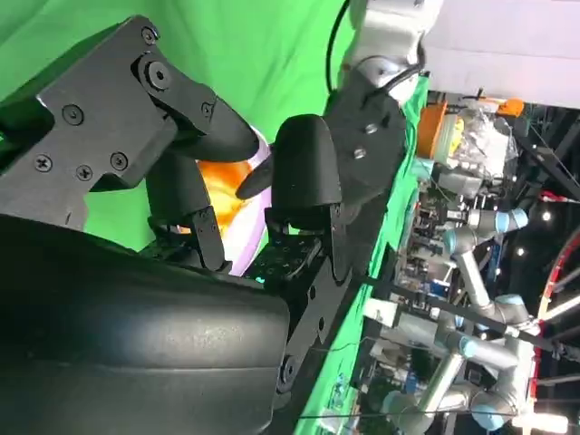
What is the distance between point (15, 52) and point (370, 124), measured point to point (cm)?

About 19.1 cm

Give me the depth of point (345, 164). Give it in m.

About 0.220 m

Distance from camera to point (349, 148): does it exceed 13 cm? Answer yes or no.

Yes

